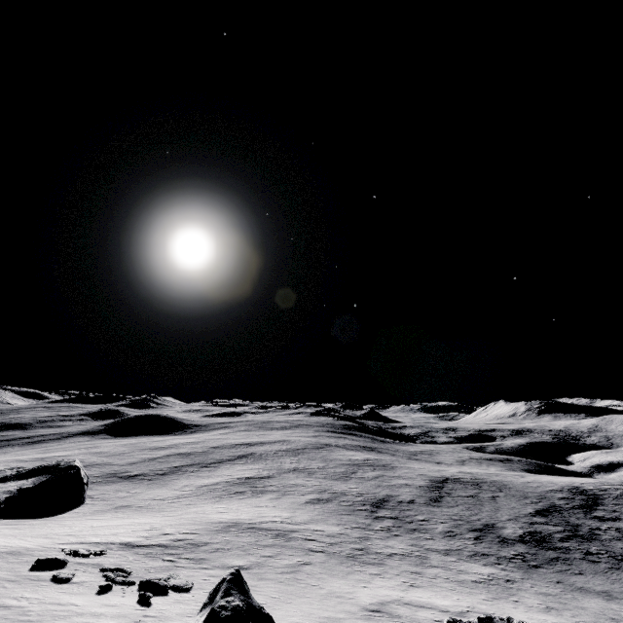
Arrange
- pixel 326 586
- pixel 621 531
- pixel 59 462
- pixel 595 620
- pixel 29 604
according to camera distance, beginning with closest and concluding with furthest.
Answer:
pixel 29 604 < pixel 326 586 < pixel 595 620 < pixel 621 531 < pixel 59 462

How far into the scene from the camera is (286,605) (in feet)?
45.1

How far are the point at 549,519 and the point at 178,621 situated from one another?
4236 cm

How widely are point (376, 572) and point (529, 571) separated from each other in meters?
14.3

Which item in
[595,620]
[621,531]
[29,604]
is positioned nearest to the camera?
[29,604]

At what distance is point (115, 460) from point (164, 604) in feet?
242

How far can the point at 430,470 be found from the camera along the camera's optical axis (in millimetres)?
57906

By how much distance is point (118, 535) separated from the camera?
22516mm

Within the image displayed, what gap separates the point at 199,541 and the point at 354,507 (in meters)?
20.7

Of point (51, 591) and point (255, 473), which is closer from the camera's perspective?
point (51, 591)

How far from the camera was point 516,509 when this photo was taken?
1507 inches

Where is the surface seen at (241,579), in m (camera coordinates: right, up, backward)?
(-1.64, -6.33, -7.35)

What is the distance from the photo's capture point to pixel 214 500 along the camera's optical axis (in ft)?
130

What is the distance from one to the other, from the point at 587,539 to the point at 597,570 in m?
6.94

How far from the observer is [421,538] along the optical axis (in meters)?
29.1

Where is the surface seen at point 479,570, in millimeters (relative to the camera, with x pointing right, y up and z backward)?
(12735, -19675, -23625)

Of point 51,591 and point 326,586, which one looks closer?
point 51,591

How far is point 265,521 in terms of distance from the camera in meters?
28.7

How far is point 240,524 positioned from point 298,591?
13.2 m

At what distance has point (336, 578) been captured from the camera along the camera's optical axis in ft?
59.6

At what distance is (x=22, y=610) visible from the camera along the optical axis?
394 inches

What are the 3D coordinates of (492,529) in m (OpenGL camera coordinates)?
(18.84, -22.70, -32.50)

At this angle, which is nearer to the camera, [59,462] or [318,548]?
[318,548]
